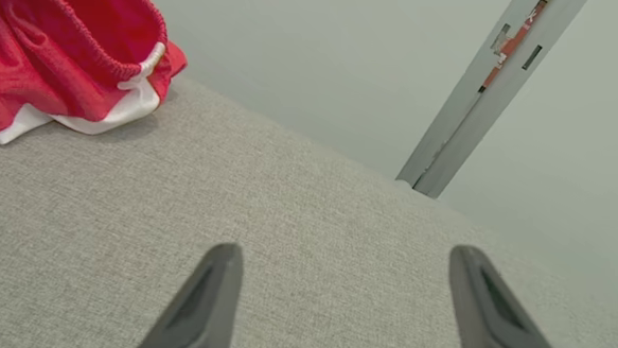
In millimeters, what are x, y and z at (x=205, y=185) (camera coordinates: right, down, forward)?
(-63, 7, 321)

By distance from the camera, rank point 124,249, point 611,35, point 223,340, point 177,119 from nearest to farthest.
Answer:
point 223,340, point 124,249, point 177,119, point 611,35

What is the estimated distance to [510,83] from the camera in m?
0.706

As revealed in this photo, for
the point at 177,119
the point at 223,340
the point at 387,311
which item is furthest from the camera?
the point at 177,119

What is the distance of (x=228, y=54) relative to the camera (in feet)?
2.351

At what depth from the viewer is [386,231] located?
372 mm

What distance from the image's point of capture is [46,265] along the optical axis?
8.85 inches

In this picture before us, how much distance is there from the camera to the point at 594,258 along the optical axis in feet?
2.682

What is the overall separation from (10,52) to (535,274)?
408 millimetres

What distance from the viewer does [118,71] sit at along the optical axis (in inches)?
11.77

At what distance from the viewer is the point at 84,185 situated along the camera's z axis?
276mm

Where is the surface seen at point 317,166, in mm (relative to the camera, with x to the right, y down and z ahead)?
(8, -6, 419)

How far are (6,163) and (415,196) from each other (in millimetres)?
311

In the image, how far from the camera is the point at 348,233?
0.345 m

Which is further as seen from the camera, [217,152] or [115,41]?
[217,152]

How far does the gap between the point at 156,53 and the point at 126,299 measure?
0.148m

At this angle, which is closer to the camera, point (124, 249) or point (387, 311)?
point (124, 249)

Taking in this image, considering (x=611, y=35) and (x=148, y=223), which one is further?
(x=611, y=35)

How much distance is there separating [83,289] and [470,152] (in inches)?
25.05

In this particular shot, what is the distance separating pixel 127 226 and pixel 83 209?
0.075ft

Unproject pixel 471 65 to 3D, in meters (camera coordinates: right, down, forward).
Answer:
(0.217, -0.145, 0.701)

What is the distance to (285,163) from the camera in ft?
1.287

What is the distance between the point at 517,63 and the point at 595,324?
1.306ft
